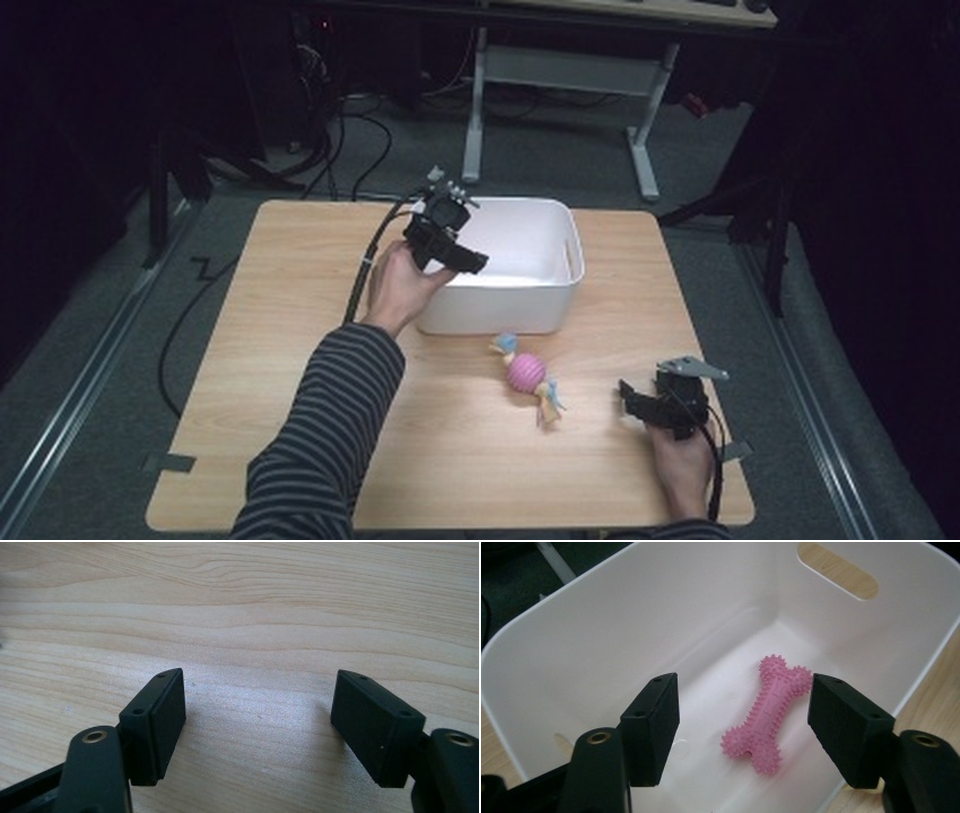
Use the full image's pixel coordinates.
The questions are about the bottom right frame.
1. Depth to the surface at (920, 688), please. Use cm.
27.9 cm.
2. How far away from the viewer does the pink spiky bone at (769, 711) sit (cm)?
23.2 cm.
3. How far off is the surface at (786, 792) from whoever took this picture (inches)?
9.3 in.
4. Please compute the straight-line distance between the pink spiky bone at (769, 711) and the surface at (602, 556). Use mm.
1440 mm.
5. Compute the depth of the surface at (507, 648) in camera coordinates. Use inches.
5.4 in.
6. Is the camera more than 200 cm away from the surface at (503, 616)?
No.
